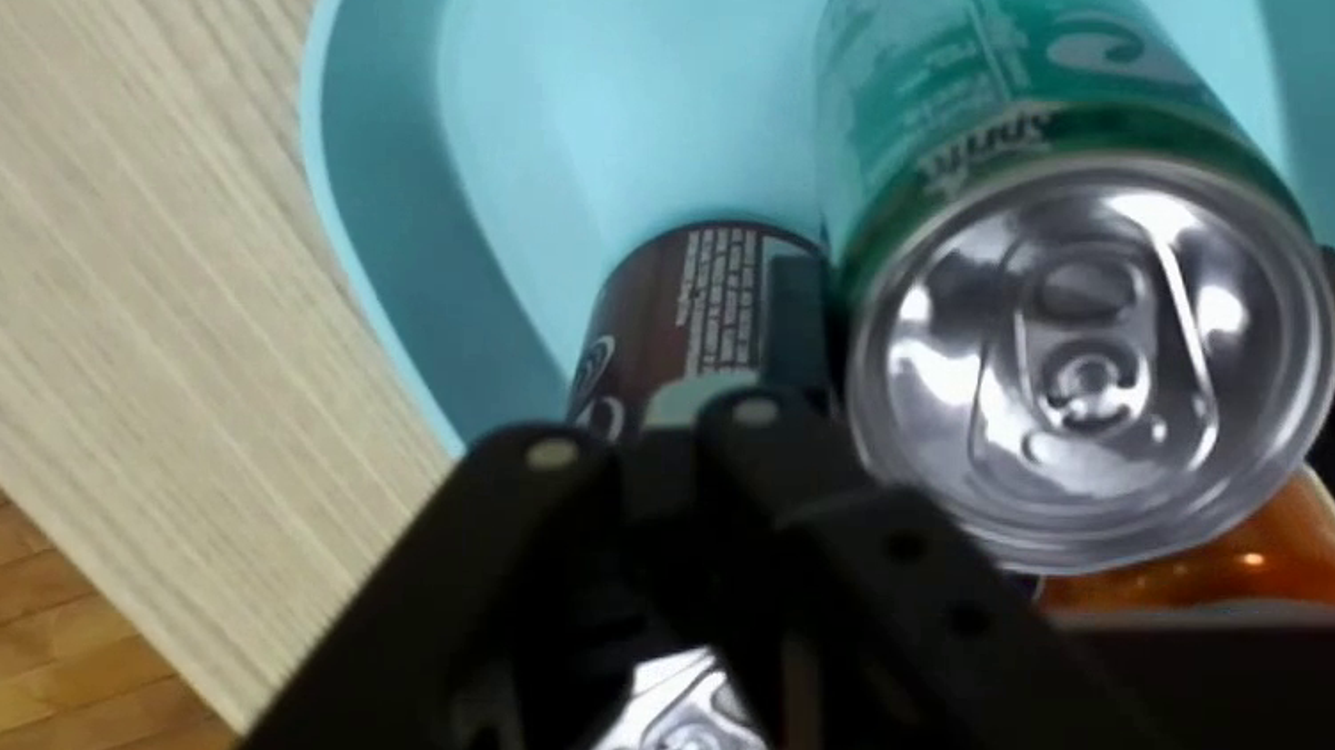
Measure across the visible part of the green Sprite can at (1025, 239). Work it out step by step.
Actual span ≈ 5.1 cm
Opposite edges: (834, 261), (1299, 208)
Apparent span = √((1299 - 834)² + (261 - 208)²) = 468 px
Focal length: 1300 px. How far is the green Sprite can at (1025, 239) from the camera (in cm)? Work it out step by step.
Depth = focal length × actual span / apparent span = 1300 × 5.1 / 468 = 14.2 cm
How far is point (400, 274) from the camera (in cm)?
23.5
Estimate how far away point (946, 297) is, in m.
0.14
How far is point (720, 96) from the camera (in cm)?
24.5
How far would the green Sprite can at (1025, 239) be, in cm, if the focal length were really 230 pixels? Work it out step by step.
Depth = focal length × actual span / apparent span = 230 × 5.1 / 468 = 2.5 cm
